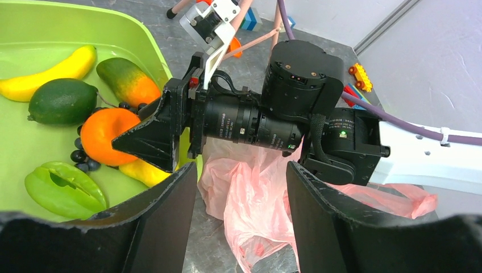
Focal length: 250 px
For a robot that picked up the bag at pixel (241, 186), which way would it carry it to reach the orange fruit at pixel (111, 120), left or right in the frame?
left

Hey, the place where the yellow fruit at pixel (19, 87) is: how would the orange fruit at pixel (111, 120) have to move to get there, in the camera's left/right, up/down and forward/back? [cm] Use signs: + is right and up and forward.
(-14.7, 4.9, 3.0)

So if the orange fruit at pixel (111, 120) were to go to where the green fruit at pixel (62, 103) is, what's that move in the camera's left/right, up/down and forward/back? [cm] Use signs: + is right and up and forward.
(-7.8, 2.5, 2.1)

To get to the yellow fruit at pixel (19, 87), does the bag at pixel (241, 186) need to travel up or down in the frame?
up

